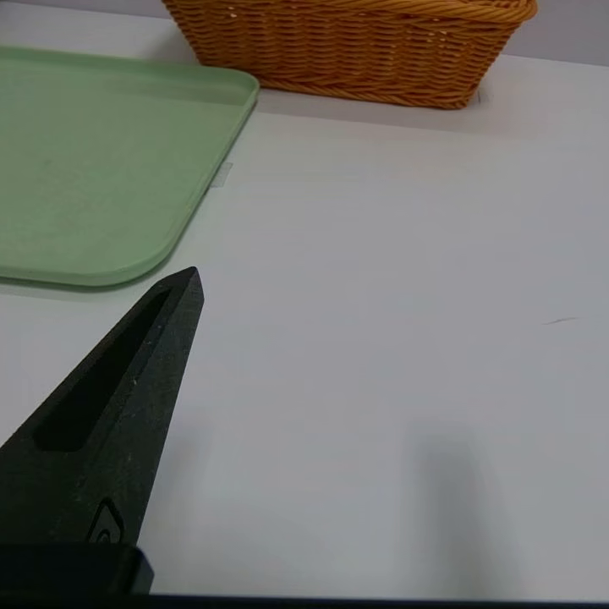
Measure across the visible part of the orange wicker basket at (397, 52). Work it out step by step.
True span ≈ 23.7 cm
Edge pixels: (197, 54), (496, 54)
Span in the image = 496 - 197 = 299 px
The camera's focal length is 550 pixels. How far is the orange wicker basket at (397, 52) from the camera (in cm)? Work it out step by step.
Depth = focal length · true span / span in the image = 550 · 23.7 / 299 = 43.6 cm
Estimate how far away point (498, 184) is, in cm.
36.8
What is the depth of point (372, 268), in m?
0.291
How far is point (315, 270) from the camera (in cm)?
28.6
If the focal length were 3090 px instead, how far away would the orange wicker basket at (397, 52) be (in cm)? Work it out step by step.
Depth = focal length · true span / span in the image = 3090 · 23.7 / 299 = 244.9 cm
